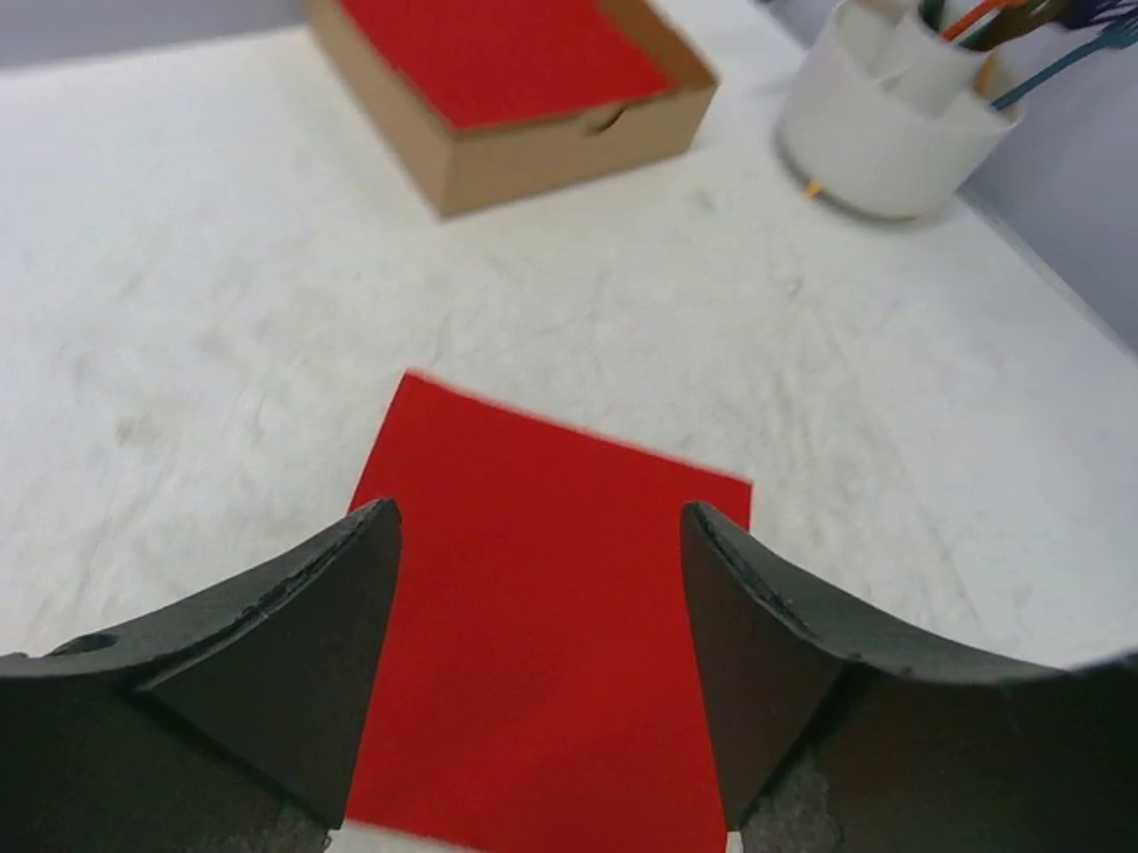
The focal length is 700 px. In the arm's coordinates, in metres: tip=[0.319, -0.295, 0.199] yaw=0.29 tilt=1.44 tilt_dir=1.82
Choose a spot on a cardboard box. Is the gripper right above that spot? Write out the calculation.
Cardboard box: at (468, 169)
Spot straight below the gripper: (453, 685)
Error right in the image: about -0.022 m (measured in the arm's xy plane; from this camera angle, the point appears right of the landing spot)
Error up in the image: about 0.275 m
Image right, in the arm's axes = (cos(yaw), sin(yaw)) = (cos(0.29), sin(0.29)) = (0.958, 0.286)
Image up, in the arm's axes = (-sin(yaw), cos(yaw)) = (-0.286, 0.958)
Move = error right * image right + error up * image up = -0.022 * (0.958, 0.286) + 0.275 * (-0.286, 0.958) = (-0.100, 0.257) m
Target = tip + move = (0.319, -0.295) + (-0.100, 0.257) = (0.219, -0.038) m
Distance to move = sqrt((-0.100)^2 + 0.257^2) = 0.276 m
Lined up (within 0.02 m)? 0.276 >= 0.02, so no
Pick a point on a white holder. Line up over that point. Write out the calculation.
White holder: at (886, 159)
Spot straight below the gripper: (453, 685)
Error right in the image: about 0.250 m
Error up in the image: about 0.342 m
Image right, in the arm's axes = (cos(yaw), sin(yaw)) = (cos(0.29), sin(0.29)) = (0.958, 0.286)
Image up, in the arm's axes = (-sin(yaw), cos(yaw)) = (-0.286, 0.958)
Move = error right * image right + error up * image up = 0.250 * (0.958, 0.286) + 0.342 * (-0.286, 0.958) = (0.142, 0.399) m
Target = tip + move = (0.319, -0.295) + (0.142, 0.399) = (0.461, 0.104) m
Distance to move = sqrt(0.142^2 + 0.399^2) = 0.424 m
Lined up before moving (within 0.02 m)? 0.424 >= 0.02, so no
